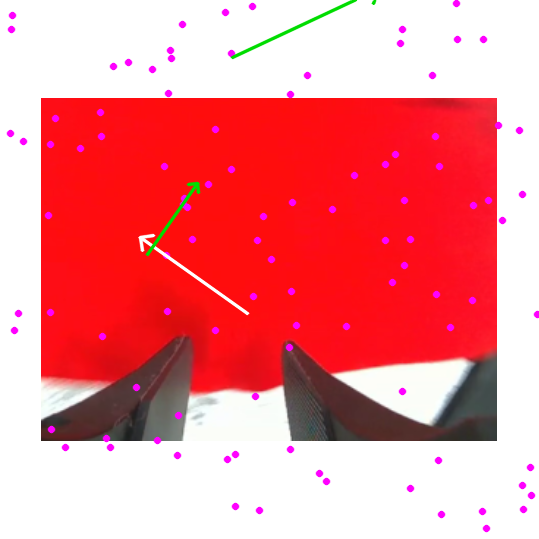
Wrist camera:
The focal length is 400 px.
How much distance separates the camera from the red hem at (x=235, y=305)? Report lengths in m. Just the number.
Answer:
0.225
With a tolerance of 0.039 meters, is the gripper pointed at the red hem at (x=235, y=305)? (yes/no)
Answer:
No
